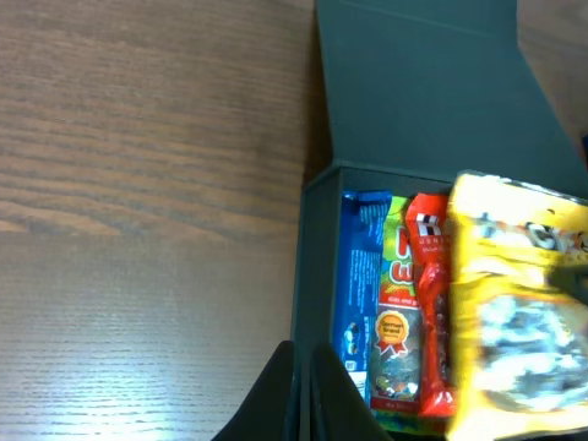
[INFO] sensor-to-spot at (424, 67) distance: 308 millimetres
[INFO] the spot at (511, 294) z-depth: 242 millimetres
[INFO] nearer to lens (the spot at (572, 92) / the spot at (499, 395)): the spot at (499, 395)
